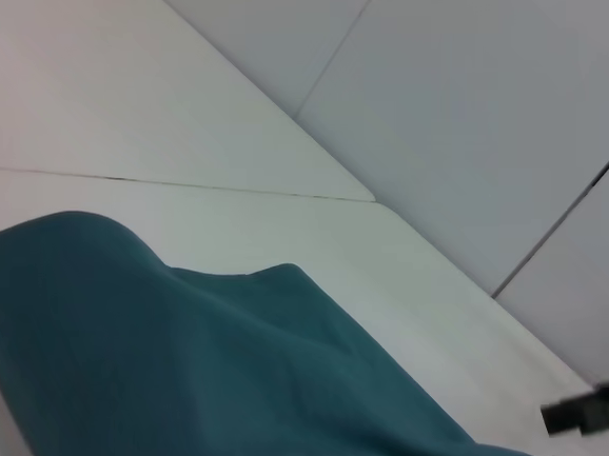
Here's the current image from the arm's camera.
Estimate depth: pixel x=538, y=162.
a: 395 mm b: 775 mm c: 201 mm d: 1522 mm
b
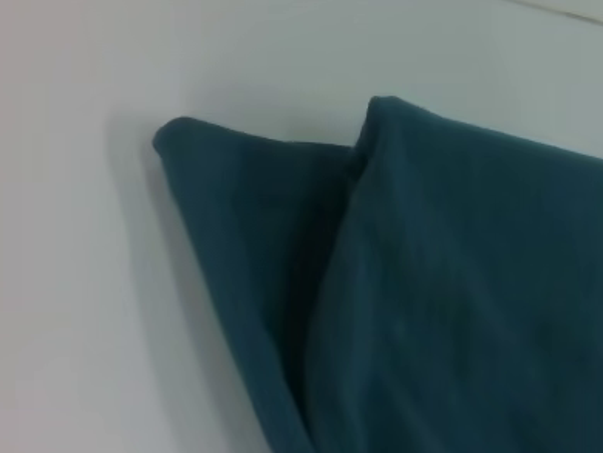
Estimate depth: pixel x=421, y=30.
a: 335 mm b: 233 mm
a
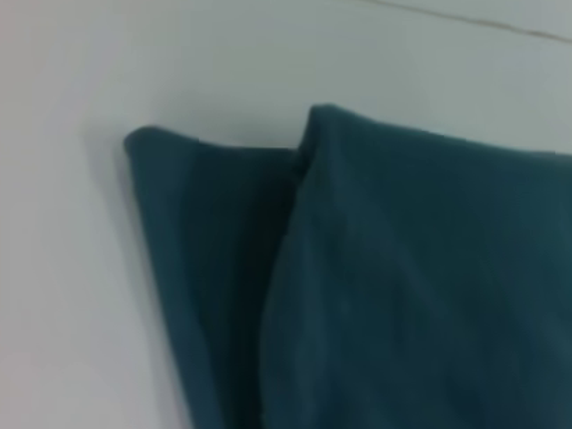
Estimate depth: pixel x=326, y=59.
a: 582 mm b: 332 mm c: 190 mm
b
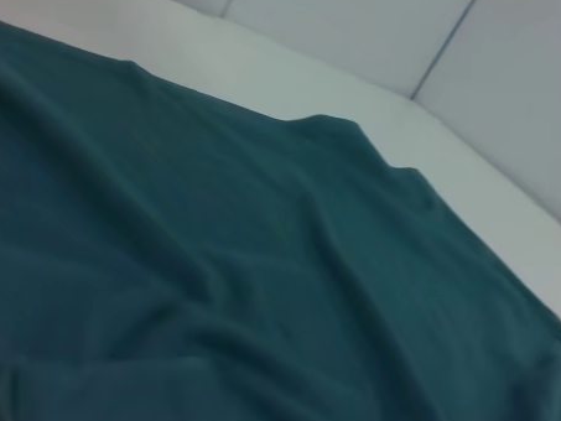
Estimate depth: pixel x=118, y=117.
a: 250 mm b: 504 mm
b
